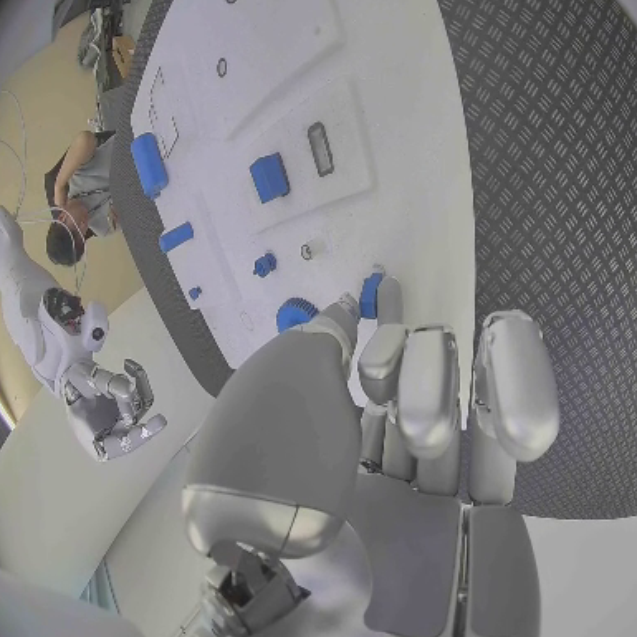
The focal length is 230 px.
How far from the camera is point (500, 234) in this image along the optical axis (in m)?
0.092

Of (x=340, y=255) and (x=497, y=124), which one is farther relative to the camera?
(x=340, y=255)

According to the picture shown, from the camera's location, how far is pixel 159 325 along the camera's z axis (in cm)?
126.8

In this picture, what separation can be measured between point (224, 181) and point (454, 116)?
17.7cm

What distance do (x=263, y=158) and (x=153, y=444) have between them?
5.320ft

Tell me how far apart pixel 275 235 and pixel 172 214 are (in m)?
0.193

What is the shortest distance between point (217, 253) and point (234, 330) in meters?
0.104

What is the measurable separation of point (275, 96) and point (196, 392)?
68.19 inches

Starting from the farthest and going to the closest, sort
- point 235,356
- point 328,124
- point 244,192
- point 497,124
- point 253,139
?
point 235,356 → point 244,192 → point 253,139 → point 328,124 → point 497,124

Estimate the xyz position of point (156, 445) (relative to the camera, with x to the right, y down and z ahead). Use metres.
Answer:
(-1.073, 0.625, 1.168)

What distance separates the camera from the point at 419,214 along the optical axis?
11.0cm

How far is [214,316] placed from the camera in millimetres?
329

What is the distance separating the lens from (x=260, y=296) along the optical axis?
0.233 metres

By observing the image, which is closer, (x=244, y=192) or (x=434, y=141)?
(x=434, y=141)

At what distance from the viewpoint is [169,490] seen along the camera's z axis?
43.36 inches

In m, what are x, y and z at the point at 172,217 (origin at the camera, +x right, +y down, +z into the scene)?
(-0.200, -0.113, 0.267)

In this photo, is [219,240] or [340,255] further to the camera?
[219,240]

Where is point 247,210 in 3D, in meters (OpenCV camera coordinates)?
(-0.060, -0.072, 0.178)

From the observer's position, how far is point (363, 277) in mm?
152

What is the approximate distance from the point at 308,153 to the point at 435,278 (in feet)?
0.317

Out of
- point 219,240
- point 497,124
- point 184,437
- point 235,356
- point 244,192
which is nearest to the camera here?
point 497,124

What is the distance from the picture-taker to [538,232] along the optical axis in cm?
7.8

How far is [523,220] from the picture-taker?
3.20 inches
